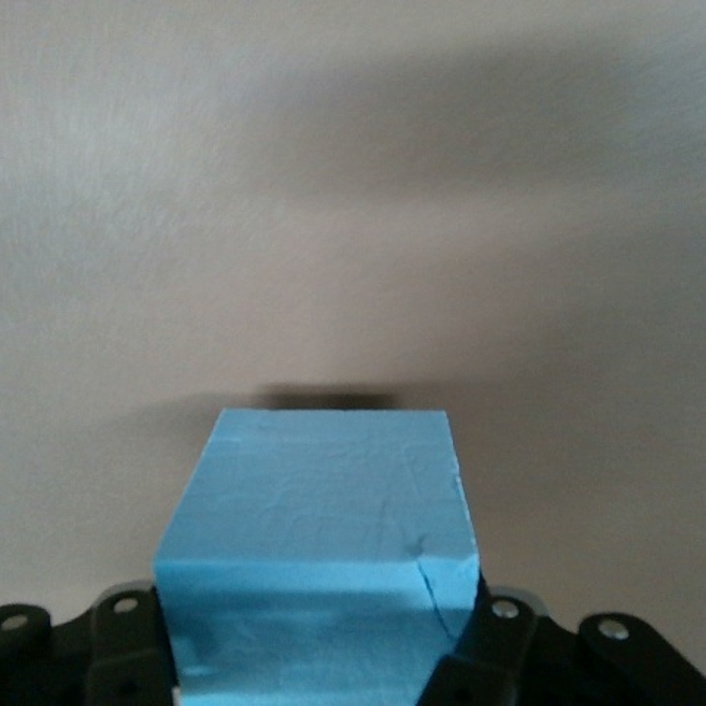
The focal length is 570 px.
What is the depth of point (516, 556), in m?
0.203
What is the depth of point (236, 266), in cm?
16.8
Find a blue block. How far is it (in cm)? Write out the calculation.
Position in the image: (318, 562)
Edge pixels: (156, 557), (477, 557)
Span in pixels = 477 - 156 = 321 px
Actual span ≈ 6.3 cm
Depth = focal length · actual span / span in pixels = 570 · 6.3 / 321 = 11.2 cm
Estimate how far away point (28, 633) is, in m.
0.102
